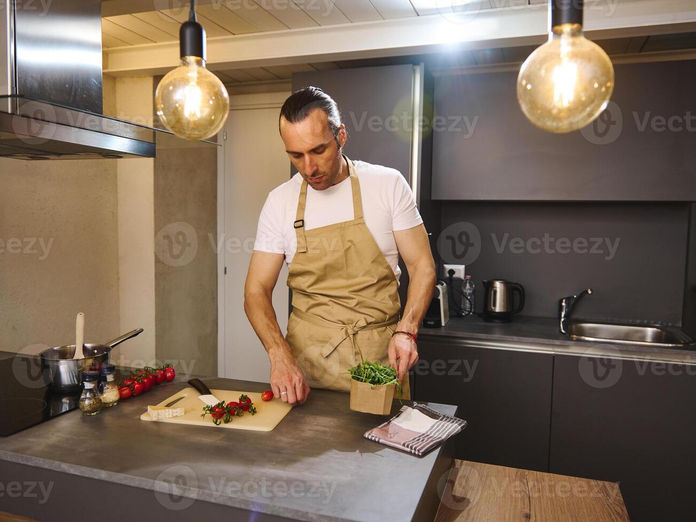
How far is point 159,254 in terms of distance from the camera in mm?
3478

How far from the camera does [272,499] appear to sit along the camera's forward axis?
1048 mm

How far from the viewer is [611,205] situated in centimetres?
311

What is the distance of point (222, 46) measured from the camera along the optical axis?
9.87 ft

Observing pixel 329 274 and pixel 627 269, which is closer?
pixel 329 274

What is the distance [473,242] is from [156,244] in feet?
6.77

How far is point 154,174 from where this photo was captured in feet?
11.1

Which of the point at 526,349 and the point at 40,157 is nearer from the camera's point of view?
the point at 40,157

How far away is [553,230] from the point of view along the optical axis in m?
3.22

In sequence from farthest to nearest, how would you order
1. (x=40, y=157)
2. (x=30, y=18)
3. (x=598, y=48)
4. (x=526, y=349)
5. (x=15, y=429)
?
(x=526, y=349), (x=40, y=157), (x=30, y=18), (x=15, y=429), (x=598, y=48)

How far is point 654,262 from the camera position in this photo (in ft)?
10.1

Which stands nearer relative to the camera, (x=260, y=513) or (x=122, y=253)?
(x=260, y=513)

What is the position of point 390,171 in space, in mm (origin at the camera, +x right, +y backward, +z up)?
(166, -2025, 348)

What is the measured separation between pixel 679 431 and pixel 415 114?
2.03m

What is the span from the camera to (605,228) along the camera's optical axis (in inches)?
123

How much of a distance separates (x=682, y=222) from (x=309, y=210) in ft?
7.60

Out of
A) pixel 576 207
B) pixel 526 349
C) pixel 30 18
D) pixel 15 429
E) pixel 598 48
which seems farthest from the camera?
pixel 576 207

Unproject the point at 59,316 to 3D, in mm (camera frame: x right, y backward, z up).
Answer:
(-1667, -3042, -319)

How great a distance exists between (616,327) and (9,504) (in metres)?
2.95

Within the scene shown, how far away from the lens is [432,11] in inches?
99.0

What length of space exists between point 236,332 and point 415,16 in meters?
2.63

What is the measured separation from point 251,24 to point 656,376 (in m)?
2.69

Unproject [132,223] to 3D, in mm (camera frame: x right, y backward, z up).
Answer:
(-1422, -3475, 245)
